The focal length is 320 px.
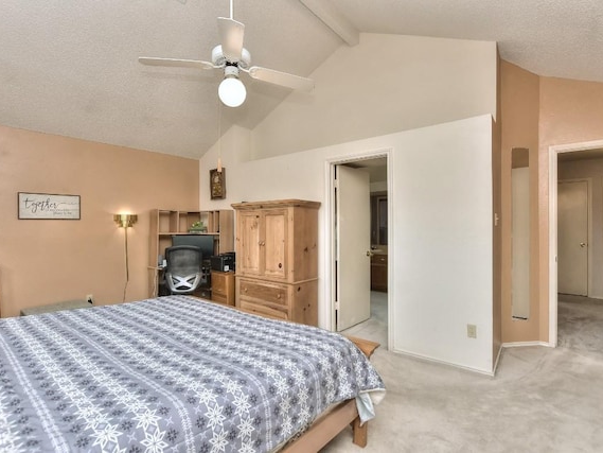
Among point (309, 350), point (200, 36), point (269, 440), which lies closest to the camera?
point (269, 440)

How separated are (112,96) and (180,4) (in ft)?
4.53

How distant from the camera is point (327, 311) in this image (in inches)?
152

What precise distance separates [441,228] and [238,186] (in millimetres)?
2937

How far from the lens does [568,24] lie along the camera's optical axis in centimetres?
244

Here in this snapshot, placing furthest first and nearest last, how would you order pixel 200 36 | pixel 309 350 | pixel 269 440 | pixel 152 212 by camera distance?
pixel 152 212 → pixel 200 36 → pixel 309 350 → pixel 269 440

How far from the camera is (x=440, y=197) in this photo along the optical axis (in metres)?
3.05

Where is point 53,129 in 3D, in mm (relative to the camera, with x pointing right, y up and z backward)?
(-2979, 1159, -3876)

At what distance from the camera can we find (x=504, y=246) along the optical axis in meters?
3.43

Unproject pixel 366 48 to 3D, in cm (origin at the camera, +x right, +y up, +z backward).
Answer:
(81, 223, -406)

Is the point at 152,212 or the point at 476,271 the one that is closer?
the point at 476,271

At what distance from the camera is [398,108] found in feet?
12.6

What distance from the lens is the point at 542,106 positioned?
3532 millimetres

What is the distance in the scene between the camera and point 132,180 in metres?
4.63

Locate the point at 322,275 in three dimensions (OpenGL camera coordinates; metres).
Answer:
(0.26, -0.59, -3.92)

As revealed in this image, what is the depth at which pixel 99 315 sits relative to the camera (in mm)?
2193

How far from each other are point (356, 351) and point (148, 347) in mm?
1067

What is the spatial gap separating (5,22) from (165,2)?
1.28 m

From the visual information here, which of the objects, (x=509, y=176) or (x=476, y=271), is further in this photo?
(x=509, y=176)

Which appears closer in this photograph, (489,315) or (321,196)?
(489,315)

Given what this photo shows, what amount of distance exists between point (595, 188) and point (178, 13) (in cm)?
686

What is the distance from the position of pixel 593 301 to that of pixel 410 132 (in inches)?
186

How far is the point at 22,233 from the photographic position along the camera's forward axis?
3733 millimetres
